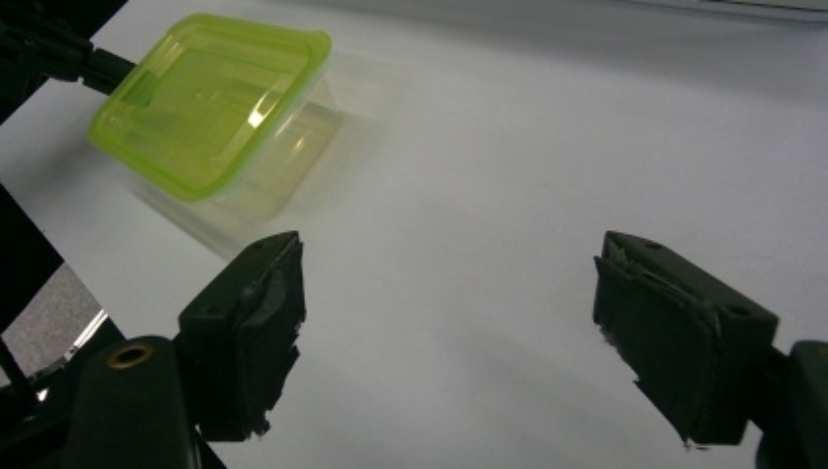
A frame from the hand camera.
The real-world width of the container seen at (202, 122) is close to 12 centimeters.
